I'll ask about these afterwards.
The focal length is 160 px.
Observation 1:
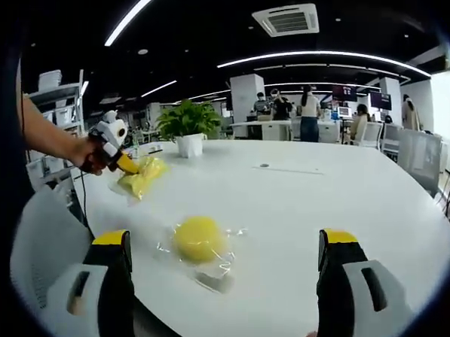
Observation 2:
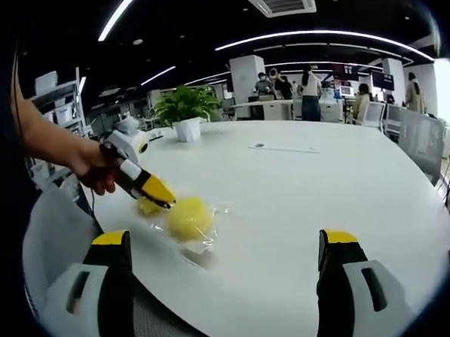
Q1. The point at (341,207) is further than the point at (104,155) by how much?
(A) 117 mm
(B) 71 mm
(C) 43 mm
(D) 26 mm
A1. C

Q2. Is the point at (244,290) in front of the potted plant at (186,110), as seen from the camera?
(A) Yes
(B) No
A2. A

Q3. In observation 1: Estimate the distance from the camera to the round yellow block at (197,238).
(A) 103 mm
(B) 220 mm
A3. B

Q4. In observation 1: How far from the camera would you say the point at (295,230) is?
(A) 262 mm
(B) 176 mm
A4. A

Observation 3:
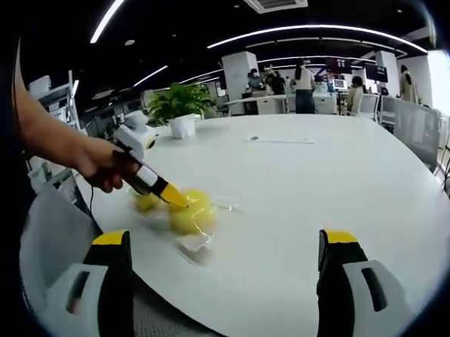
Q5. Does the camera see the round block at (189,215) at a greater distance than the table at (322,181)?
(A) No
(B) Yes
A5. A

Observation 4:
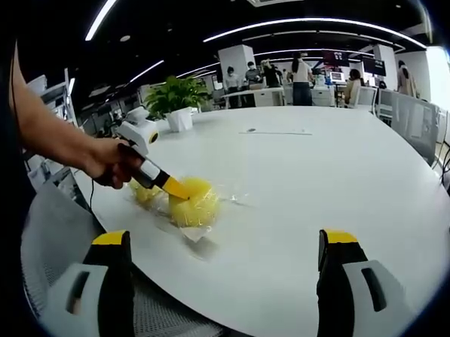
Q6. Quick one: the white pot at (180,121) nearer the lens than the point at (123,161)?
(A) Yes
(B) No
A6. B

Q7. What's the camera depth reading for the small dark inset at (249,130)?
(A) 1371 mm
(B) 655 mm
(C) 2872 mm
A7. B

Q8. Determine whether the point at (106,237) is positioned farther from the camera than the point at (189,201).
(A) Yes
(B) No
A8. B

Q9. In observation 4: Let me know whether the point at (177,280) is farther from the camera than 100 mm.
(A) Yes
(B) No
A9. A

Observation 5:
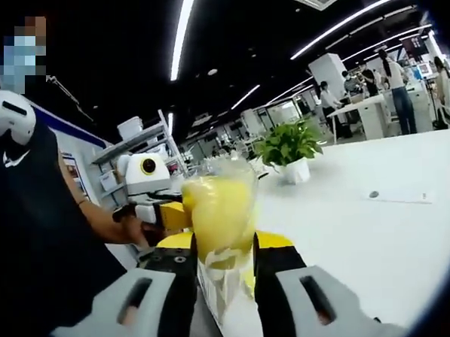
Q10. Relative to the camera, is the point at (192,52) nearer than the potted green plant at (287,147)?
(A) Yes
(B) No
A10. B

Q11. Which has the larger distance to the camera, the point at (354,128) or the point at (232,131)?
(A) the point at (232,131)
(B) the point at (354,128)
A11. A

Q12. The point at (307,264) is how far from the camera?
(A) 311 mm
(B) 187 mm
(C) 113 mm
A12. A

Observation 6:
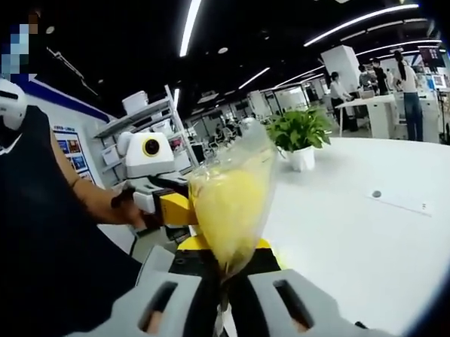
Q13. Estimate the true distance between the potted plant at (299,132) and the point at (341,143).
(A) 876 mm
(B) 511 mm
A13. B

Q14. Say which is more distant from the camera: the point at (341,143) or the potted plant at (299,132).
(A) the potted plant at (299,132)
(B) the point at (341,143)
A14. B

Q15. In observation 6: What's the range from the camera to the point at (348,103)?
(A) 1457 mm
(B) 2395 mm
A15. B

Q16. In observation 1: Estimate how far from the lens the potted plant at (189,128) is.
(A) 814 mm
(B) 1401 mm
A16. A

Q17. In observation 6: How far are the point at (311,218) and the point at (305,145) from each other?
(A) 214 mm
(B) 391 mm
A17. B

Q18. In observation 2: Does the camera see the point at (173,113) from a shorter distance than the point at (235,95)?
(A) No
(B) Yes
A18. B

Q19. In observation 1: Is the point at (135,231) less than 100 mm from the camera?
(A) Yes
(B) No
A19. B

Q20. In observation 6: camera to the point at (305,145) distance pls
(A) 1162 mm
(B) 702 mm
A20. B

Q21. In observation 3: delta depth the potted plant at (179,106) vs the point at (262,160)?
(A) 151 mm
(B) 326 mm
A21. B

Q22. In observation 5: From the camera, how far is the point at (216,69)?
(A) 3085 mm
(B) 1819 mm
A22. A

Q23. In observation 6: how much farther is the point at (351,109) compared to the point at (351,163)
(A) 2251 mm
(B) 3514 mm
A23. A

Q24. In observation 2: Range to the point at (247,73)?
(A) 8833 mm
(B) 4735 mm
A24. B

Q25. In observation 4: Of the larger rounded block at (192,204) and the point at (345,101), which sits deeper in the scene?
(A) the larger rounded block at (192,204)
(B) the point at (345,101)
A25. B

